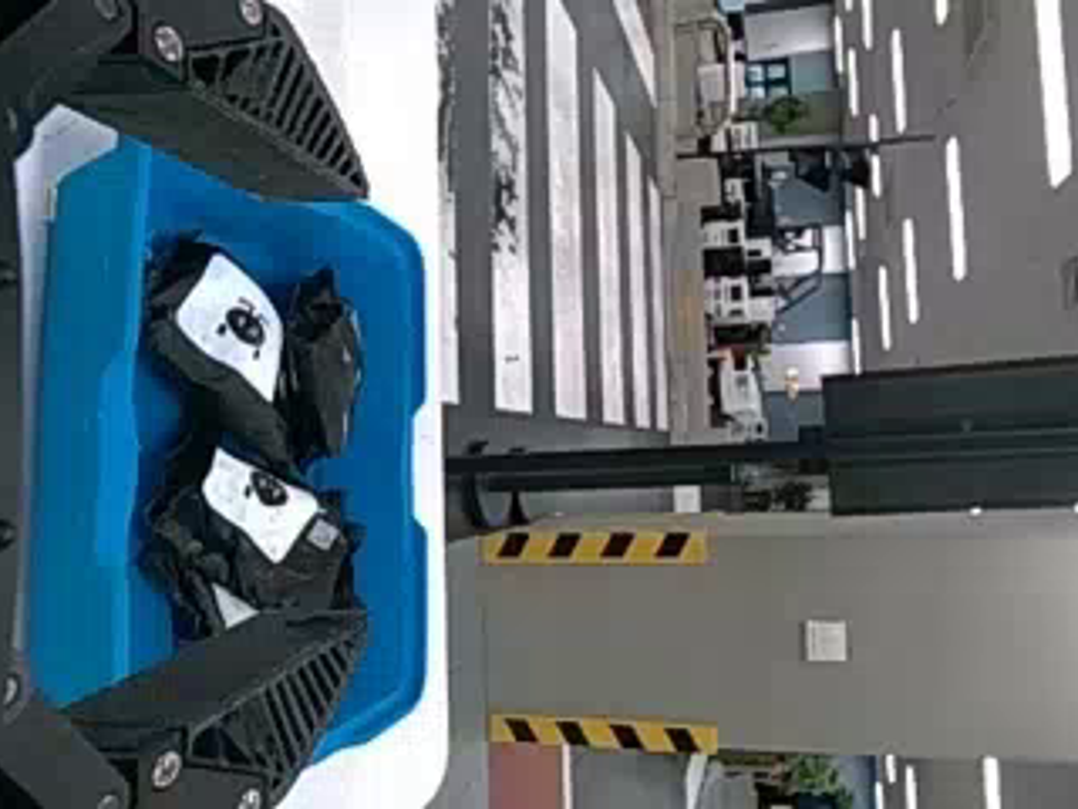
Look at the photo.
the white label at column 227, row 321_width ... 6.0 centimeters
camera range to the white label at column 227, row 321 ... 37.7 centimeters
